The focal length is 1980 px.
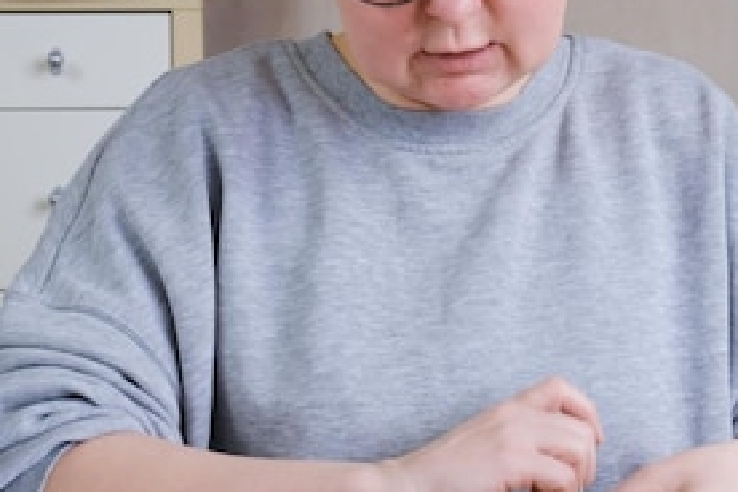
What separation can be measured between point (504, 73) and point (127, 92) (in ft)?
3.81

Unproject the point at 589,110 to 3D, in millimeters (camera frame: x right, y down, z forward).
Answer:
(176, -108, 1575)

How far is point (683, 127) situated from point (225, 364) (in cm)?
41

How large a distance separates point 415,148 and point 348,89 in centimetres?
7

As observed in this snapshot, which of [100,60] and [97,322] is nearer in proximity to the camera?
[97,322]

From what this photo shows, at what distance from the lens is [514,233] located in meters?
1.50

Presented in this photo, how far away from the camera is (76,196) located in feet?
5.04

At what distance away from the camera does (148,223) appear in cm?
148

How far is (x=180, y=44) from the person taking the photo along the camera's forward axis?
2.55 metres

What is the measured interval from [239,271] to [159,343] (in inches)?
3.3

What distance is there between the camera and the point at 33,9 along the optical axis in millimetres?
2527

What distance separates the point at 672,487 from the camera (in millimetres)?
1261

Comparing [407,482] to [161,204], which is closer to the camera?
[407,482]

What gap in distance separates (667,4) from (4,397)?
1.80m

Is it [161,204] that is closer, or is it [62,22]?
[161,204]

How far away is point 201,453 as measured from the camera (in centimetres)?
133

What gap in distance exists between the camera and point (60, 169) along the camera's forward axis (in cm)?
254

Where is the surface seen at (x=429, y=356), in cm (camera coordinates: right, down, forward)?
(4, 8, 146)

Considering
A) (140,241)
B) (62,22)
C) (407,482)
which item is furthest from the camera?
(62,22)

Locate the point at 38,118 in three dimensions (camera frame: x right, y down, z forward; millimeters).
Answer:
(-421, -162, 2535)

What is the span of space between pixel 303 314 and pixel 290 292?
23 millimetres

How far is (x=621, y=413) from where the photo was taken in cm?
146

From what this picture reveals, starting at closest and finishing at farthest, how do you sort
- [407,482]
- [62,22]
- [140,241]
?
[407,482], [140,241], [62,22]
